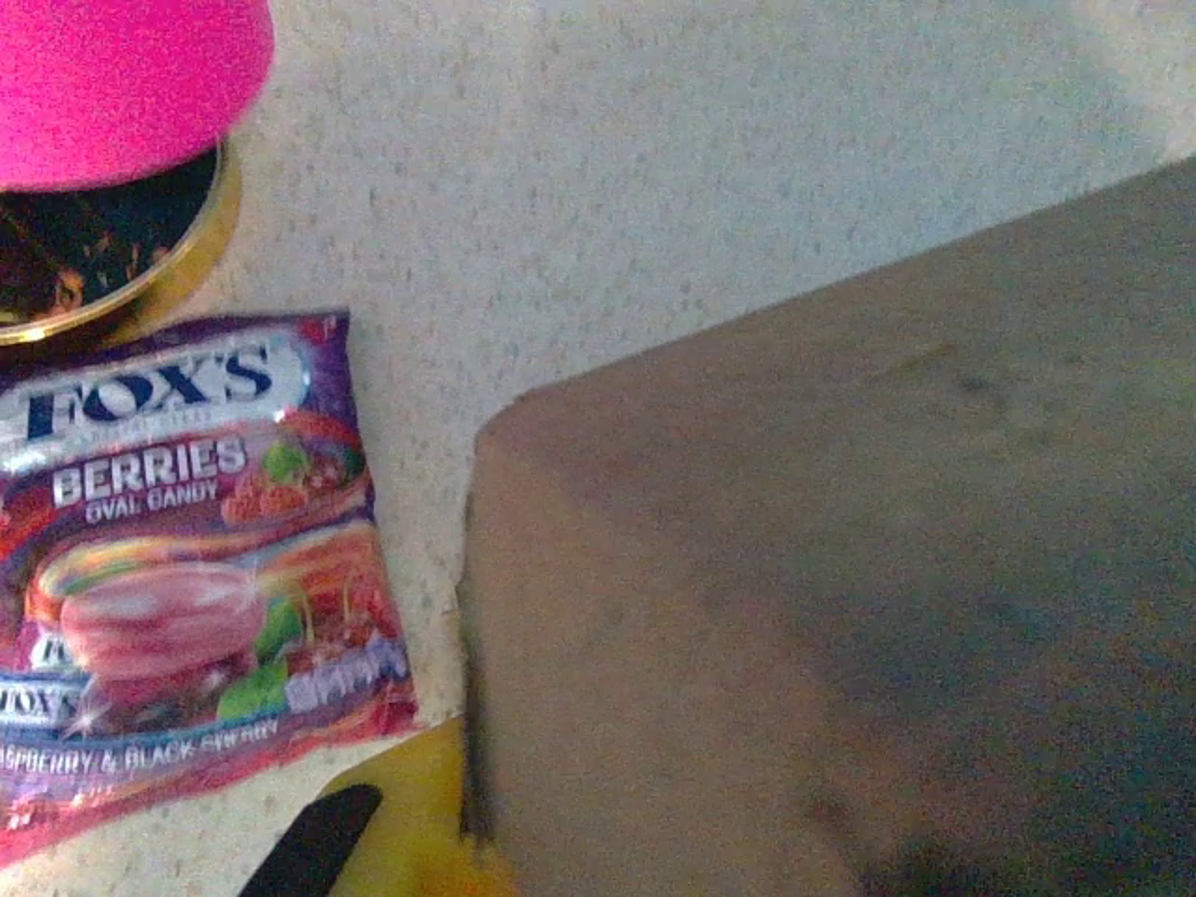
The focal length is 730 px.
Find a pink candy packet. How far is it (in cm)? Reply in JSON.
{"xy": [200, 634], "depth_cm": 20.9}
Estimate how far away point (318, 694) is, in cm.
21.3
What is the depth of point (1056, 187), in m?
0.39
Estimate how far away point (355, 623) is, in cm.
22.1
